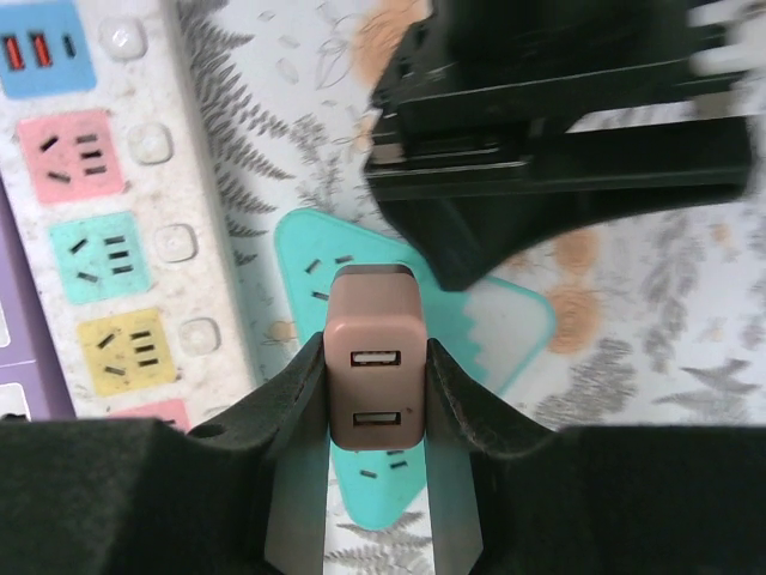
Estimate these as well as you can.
If this photo were rotated 180 degrees, which side would the white strip be on, left or right? Answer in JSON.
Answer:
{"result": "right"}
If this photo were flipped top-to-bottom, would the white strip appear to the right or left of the brown plug? Answer in JSON.
Answer:
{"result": "left"}
If the two were slid sideways, each keeping its distance from the camera, until they overlapped in the picture, which of the brown plug or the white strip would be on top? Answer in JSON.
Answer:
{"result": "the brown plug"}
If a background remover erased everything farther away than the nearer of the brown plug and the white strip, would the brown plug survive? Answer in JSON.
Answer:
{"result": "yes"}
